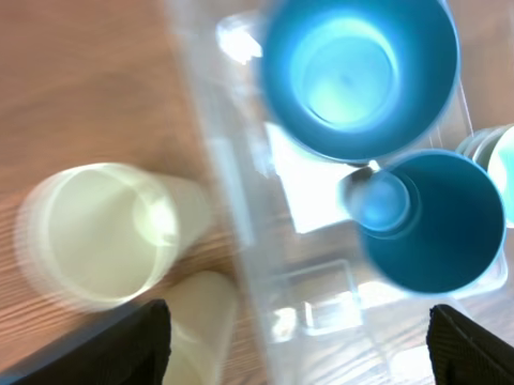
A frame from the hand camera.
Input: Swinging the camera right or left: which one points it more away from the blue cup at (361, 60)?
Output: left
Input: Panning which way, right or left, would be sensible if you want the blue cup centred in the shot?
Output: right
